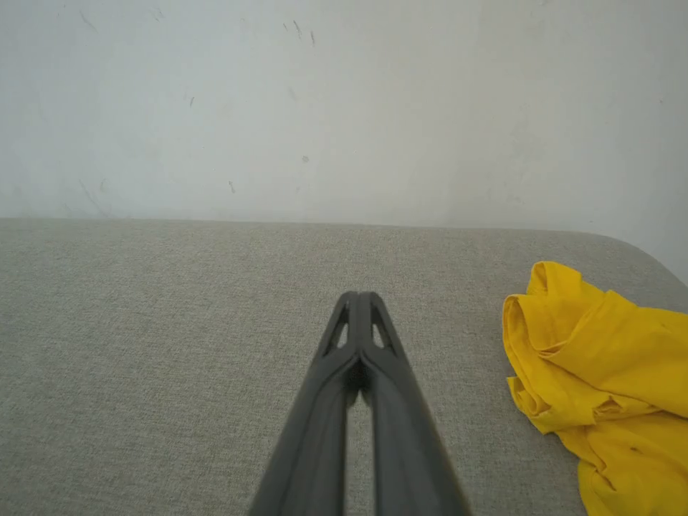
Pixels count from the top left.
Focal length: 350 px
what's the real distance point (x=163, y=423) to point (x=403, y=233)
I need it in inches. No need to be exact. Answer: ~12 inches
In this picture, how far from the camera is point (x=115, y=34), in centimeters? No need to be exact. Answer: ~46 centimeters
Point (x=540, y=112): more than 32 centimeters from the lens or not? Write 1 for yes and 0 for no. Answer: 1
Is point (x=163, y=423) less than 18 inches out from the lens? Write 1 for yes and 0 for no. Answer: 1
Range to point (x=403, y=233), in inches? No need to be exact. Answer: ~16 inches
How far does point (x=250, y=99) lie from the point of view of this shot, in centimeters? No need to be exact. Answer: ~48 centimeters
